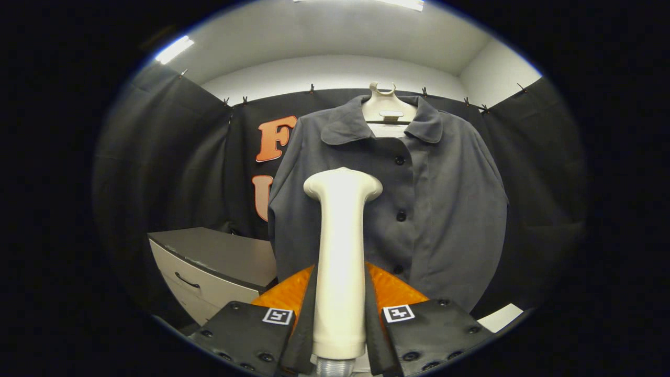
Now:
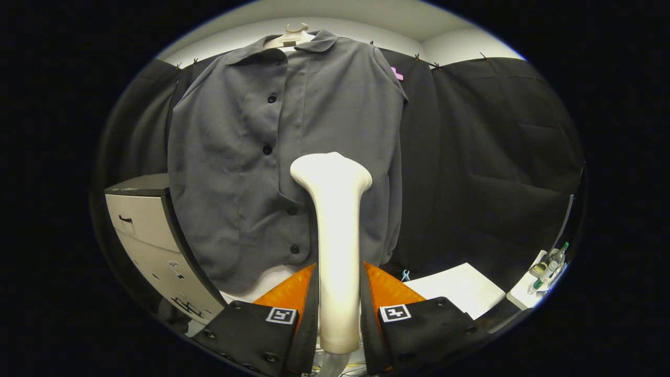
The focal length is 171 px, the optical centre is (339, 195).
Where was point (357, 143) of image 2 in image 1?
[474, 253]
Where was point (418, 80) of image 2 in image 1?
hidden
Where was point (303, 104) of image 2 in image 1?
[435, 218]
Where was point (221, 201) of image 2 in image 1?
hidden
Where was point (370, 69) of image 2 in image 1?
[481, 169]
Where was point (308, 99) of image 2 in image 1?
[438, 212]
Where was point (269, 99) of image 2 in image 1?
[402, 211]
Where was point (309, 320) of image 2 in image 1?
on the gripper
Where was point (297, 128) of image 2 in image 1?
[430, 244]
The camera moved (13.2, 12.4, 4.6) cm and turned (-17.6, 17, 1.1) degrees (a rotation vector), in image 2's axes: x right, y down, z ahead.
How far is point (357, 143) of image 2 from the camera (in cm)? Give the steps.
In image 1: (474, 253)
Lens distortion: too large to triangulate
Depth ≈ 25.0 cm
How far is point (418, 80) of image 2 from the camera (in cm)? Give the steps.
In image 1: hidden, so can't triangulate
Depth ≈ 82.8 cm
